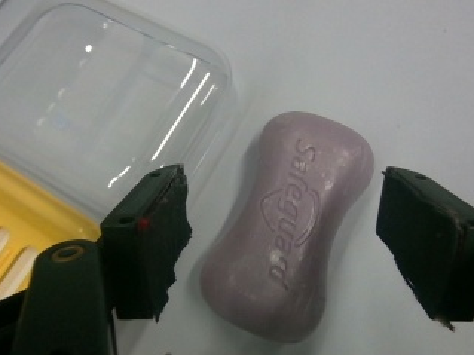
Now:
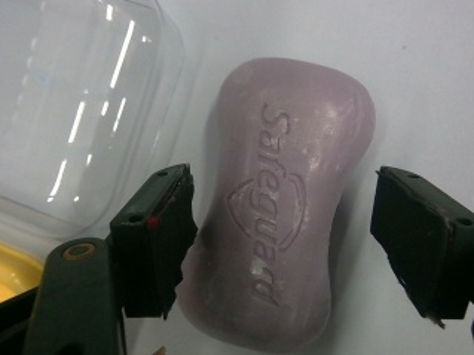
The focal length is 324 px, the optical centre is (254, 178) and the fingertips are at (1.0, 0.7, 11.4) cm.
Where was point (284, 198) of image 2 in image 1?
[303, 206]
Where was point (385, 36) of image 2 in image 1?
[386, 115]
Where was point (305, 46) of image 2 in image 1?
[327, 113]
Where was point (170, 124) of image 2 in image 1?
[214, 151]
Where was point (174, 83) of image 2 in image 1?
[224, 123]
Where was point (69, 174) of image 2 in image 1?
[127, 175]
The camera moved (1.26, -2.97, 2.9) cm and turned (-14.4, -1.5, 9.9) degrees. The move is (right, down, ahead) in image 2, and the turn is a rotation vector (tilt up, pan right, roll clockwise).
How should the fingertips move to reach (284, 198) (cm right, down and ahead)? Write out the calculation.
In image 1: (303, 206)
Lens distortion: small
Corrected for the turn = (303, 206) rotated by (14.4, 1.5, -9.9) degrees = (309, 115)
Shift in y = 115 − 198 = -83 px
Pixels from centre = 115 − 178 = -63 px
Depth = (focal length × move down − pixels from centre × move ahead) / shift = (324 × (-2.97) − (-63) × 2.9) / (-83) = (-962.28 − (-182.7)) / (-83) = -779.58 / (-83) = 9.4 cm
Right of the camera = (x − centre x) × depth / focal length = (284 − 254) × 9.4 / 324 = 0.9 cm
Down from the camera = (y − centre y) × depth / focal length = (198 − 178) × 9.4 / 324 = 0.6 cm
From the fingertips = (right, down, depth) − fingertips = (0.9, 0.6, 9.4) − (1.0, 0.7, 11.4) = (-0.1, -0.1, -2.0) cm
Is that point where the fingertips would close? yes
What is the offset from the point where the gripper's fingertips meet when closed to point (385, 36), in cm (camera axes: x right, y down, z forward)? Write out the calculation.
In image 1: (386, 115)
Lens distortion: small
Corrected for the turn = (386, 115) rotated by (14.4, 1.5, -9.9) degrees = (388, -3)
Shift in y = -3 − 36 = -39 px
Pixels from centre = -3 − 178 = -181 px
Depth = (focal length × move down − pixels from centre × move ahead) / shift = (324 × (-2.97) − (-181) × 2.9) / (-39) = (-962.28 − (-524.9)) / (-39) = -437.38 / (-39) = 11.2 cm
Right of the camera = (x − centre x) × depth / focal length = (385 − 254) × 11.2 / 324 = 4.5 cm
Down from the camera = (y − centre y) × depth / focal length = (36 − 178) × 11.2 / 324 = -4.9 cm
From the fingertips = (right, down, depth) − fingertips = (4.5, -4.9, 11.2) − (1.0, 0.7, 11.4) = (3.5, -5.6, -0.2) cm
Is that point where the fingertips would close? no
